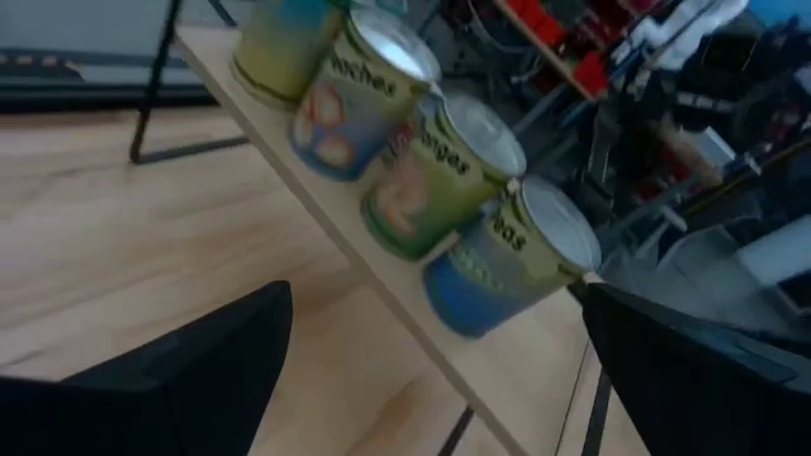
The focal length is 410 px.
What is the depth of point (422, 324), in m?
0.269
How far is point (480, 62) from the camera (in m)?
3.568
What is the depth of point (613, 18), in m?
2.636
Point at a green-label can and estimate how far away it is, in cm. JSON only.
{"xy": [463, 158], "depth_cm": 23.4}
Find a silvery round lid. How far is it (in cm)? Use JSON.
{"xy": [488, 137], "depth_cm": 25.6}
